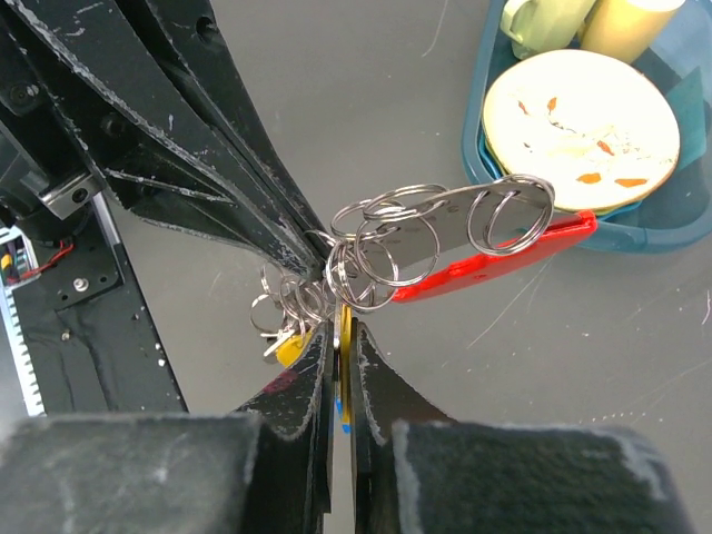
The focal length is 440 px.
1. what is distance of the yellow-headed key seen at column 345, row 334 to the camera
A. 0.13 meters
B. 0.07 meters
A
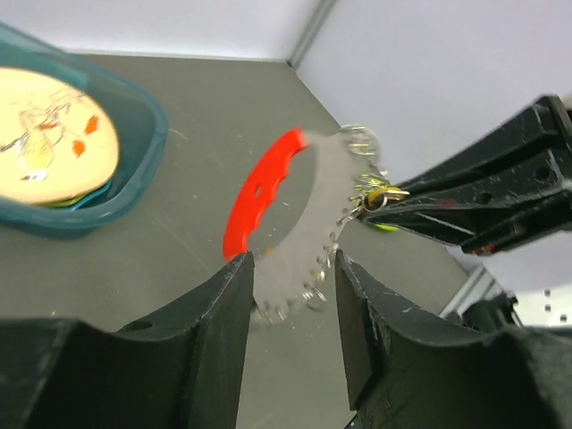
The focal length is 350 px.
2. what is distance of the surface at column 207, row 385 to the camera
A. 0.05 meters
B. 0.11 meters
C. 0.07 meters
C
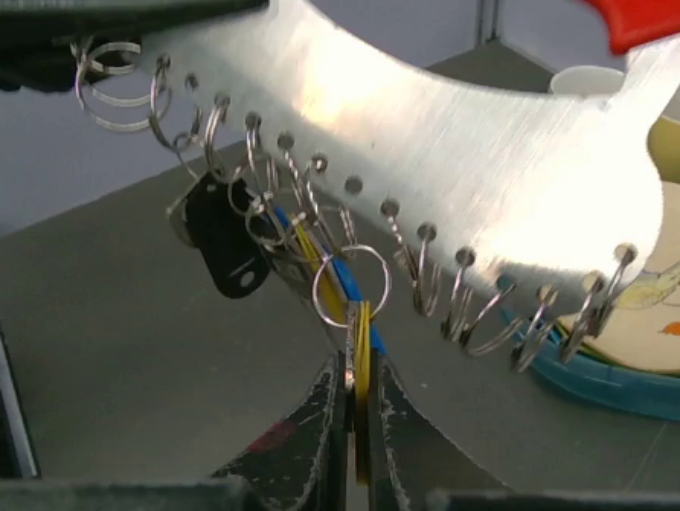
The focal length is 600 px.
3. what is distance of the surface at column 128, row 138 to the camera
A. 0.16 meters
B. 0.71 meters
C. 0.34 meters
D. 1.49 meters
B
